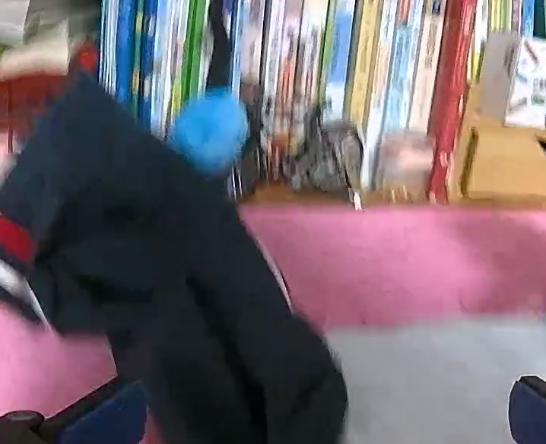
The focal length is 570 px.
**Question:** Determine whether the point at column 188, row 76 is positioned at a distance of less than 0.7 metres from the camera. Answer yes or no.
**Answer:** yes

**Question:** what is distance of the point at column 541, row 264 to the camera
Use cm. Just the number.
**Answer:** 44.7

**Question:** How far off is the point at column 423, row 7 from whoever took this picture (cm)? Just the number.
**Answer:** 52.0

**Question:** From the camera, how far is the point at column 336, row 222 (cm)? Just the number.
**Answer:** 48.5

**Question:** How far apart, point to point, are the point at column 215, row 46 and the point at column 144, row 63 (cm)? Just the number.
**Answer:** 6.4

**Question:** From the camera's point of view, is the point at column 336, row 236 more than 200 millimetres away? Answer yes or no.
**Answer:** yes

